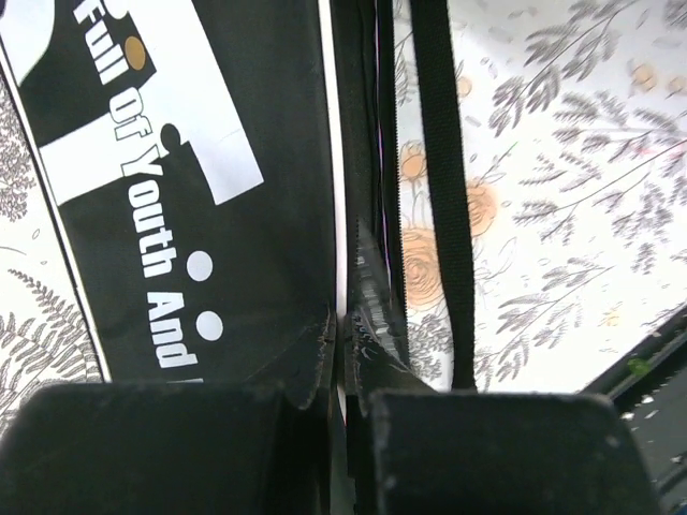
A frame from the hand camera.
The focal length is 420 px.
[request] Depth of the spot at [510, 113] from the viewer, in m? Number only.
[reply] 0.219
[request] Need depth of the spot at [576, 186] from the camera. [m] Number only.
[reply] 0.221
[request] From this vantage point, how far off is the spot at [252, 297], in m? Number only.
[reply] 0.192
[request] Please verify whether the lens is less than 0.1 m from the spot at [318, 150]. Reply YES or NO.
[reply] NO.
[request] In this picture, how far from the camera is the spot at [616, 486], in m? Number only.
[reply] 0.029
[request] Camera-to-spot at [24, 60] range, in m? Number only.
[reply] 0.192
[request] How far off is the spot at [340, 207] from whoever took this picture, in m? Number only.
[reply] 0.174
